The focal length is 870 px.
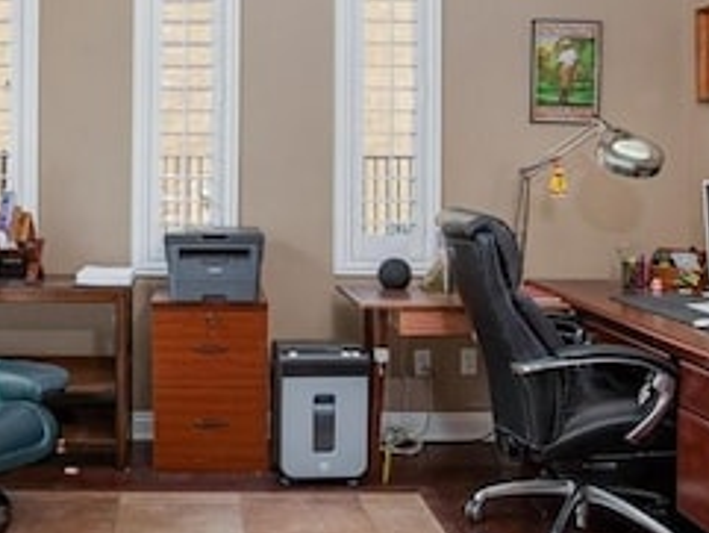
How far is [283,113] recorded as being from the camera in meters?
3.97

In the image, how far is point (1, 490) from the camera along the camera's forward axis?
3296 millimetres

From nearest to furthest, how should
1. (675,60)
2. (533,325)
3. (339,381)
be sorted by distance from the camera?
(533,325) → (339,381) → (675,60)

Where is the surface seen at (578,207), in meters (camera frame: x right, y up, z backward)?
(0.99, 0.29, -4.30)

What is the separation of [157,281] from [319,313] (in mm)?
762

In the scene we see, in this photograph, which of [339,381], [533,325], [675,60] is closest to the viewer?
[533,325]

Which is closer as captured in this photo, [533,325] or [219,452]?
[533,325]

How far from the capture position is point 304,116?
3.99 meters

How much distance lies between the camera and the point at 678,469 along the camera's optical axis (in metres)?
3.06

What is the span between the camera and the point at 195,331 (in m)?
3.56

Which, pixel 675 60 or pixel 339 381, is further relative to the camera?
pixel 675 60

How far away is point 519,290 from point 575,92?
1.49m

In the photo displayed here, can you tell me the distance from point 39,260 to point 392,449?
5.73 feet

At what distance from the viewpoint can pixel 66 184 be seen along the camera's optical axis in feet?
12.5

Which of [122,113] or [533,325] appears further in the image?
[122,113]

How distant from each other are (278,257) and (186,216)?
1.51 ft

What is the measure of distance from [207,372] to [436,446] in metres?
1.20

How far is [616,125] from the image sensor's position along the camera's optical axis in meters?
4.27

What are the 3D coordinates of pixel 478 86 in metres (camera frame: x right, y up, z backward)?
(0.55, 0.84, -4.13)

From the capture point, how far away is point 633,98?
4.28m

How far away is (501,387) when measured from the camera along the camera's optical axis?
325cm

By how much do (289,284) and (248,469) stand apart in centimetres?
85

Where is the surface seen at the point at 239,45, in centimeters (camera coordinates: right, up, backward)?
(-52, 101, -388)
